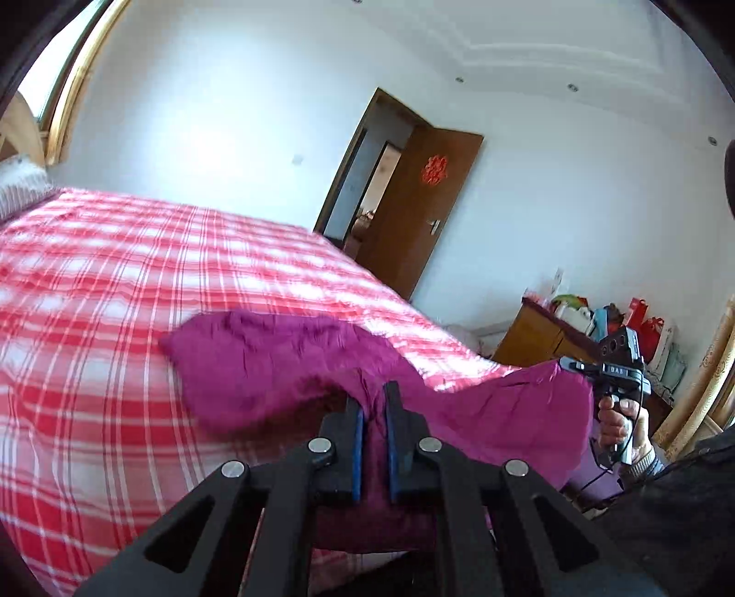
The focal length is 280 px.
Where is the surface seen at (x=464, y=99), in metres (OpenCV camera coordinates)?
(0.997, -2.296, 2.222)

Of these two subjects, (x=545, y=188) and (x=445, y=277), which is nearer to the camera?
(x=545, y=188)

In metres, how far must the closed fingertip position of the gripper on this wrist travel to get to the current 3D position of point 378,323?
0.661

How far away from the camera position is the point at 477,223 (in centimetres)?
223.8

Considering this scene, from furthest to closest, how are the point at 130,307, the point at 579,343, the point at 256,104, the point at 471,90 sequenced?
the point at 471,90 > the point at 256,104 > the point at 579,343 > the point at 130,307

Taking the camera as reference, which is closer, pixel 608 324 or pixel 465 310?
pixel 608 324

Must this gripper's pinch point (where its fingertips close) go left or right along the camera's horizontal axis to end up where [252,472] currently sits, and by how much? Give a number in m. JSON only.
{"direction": "left", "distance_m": 0.039}

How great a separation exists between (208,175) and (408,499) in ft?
7.975

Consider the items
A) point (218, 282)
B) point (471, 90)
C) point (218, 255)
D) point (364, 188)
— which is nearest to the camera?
point (218, 282)

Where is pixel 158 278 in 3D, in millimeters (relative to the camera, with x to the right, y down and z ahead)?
(-481, -86, 505)

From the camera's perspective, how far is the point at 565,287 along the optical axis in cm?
162.1

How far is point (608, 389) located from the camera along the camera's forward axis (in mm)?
269

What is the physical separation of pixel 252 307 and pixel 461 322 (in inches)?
80.92

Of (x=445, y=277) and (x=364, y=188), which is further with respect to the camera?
(x=364, y=188)

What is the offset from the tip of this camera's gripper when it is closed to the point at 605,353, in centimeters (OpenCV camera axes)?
(40.5, 2.9, 22.6)

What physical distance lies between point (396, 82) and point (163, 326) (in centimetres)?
291.6

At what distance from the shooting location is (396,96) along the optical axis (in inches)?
85.19

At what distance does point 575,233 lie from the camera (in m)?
1.577

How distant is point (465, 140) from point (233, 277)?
2546 mm

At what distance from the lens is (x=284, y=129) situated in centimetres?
190.0

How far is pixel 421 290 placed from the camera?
2.694 m

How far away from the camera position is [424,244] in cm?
258.0

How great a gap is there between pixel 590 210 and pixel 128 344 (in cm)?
240.8

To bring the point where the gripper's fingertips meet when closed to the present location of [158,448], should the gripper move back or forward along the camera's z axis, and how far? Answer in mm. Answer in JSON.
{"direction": "forward", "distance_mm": 88}

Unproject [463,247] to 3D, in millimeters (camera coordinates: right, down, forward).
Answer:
(820, -602, 2348)

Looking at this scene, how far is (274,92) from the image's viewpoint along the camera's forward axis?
164.8 cm

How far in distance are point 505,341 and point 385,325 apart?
1053mm
